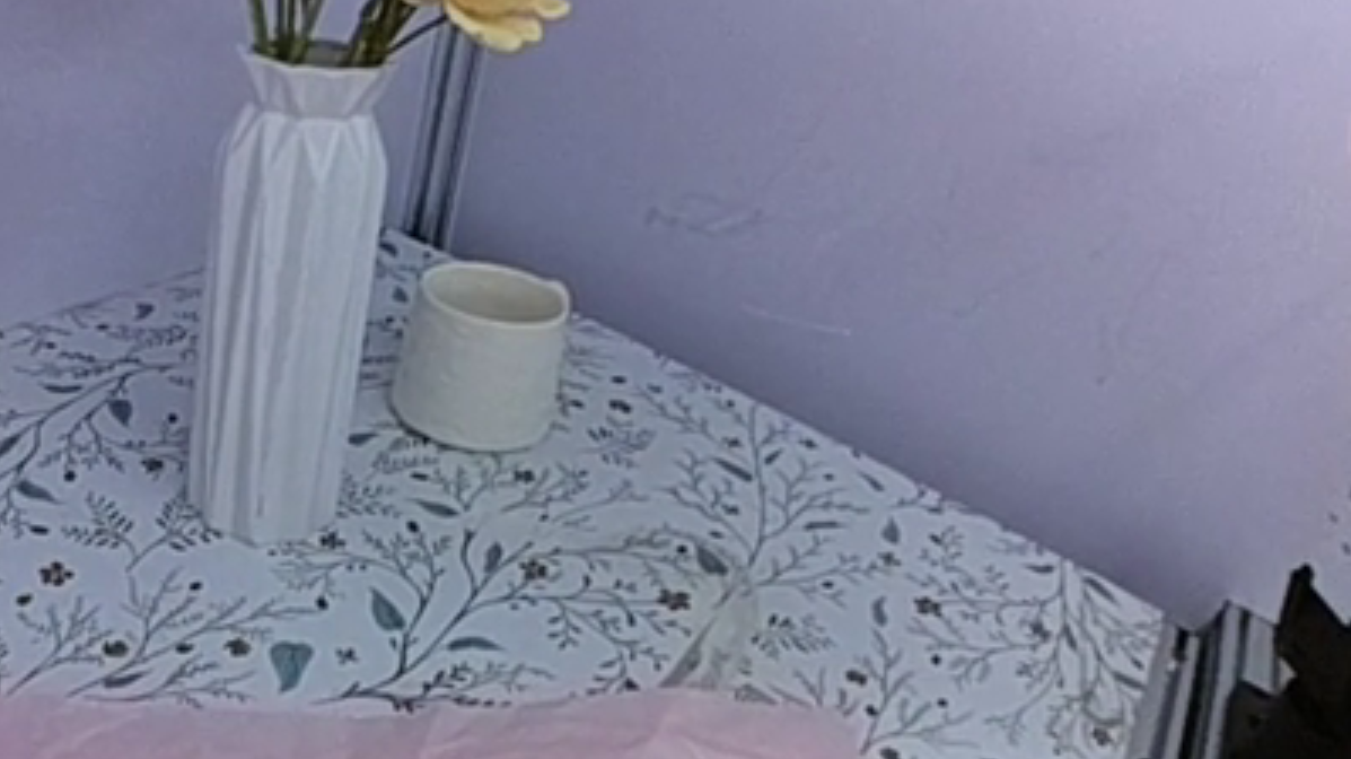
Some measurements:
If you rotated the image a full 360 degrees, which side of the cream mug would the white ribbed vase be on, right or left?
left
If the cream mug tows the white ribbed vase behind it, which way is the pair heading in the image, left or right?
right
